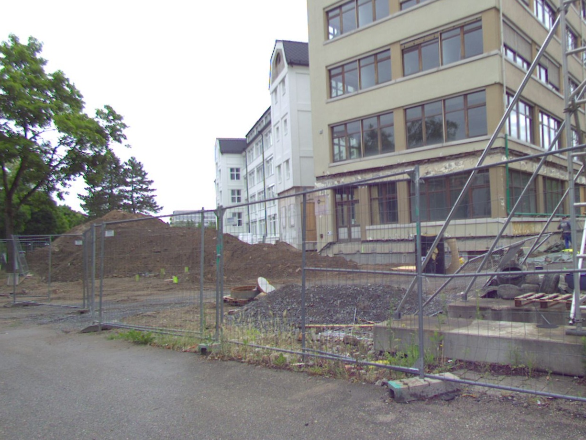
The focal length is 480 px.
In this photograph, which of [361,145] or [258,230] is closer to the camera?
[361,145]

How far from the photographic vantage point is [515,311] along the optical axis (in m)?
6.31

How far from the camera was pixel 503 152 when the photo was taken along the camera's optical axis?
23647mm

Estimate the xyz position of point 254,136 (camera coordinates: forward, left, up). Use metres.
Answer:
(78.00, 5.95, 12.96)

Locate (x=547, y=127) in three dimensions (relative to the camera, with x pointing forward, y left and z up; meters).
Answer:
(29.90, -16.83, 5.97)

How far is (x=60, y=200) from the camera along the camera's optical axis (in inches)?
1166

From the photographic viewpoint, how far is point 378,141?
29.2 metres

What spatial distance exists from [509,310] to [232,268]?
16.5m

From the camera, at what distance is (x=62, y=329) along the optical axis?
10.5 meters

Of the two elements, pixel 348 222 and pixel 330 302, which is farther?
pixel 348 222

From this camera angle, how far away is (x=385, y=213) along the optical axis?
28.9m

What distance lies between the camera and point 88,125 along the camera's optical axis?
2577cm

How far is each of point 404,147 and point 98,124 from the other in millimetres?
16198

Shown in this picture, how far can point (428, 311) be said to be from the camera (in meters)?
8.85

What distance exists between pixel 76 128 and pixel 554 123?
28972 mm

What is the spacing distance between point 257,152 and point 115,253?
54.2 metres

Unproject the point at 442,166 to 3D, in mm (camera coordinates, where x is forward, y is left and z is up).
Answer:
(25829, -8315, 2878)

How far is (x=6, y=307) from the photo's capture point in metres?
15.7

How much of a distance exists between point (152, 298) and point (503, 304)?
12.1 meters

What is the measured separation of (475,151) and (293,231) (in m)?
23.8

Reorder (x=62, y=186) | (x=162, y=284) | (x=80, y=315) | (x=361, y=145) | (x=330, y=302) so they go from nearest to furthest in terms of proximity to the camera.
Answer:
1. (x=330, y=302)
2. (x=80, y=315)
3. (x=162, y=284)
4. (x=62, y=186)
5. (x=361, y=145)

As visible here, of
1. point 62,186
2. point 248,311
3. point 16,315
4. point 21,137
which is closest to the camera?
point 248,311

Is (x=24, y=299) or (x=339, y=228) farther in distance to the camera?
(x=339, y=228)
